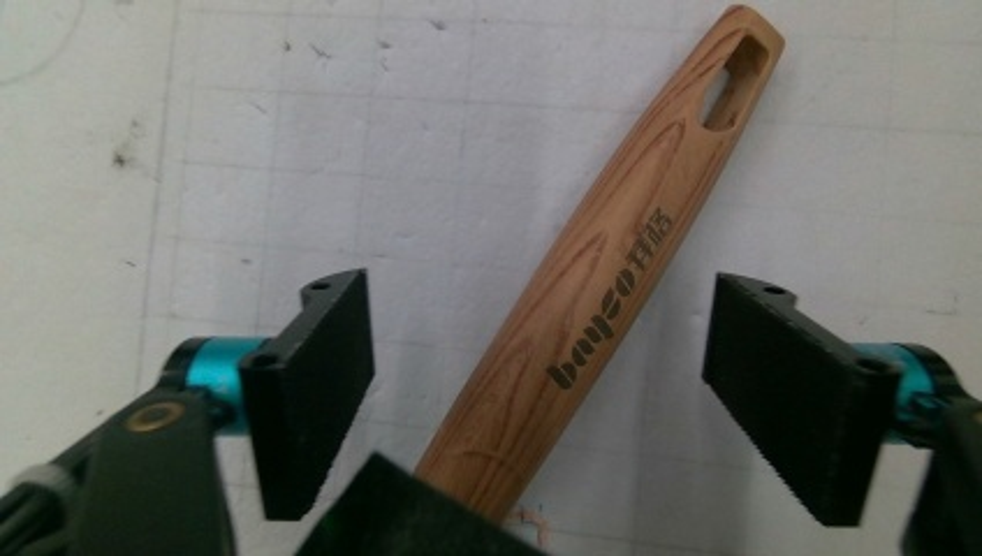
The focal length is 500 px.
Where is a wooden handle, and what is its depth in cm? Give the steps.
Position in the image: (594, 279)
Edges: (563, 230), (654, 286)
Span in pixels = √((654 − 563)² + (286 − 230)²) = 107 px
Real span ≈ 2.1 cm
Depth = focal length × real span / span in pixels = 500 × 2.1 / 107 = 9.8 cm
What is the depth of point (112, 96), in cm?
12.9
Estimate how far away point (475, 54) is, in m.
0.120
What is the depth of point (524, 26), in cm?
12.0
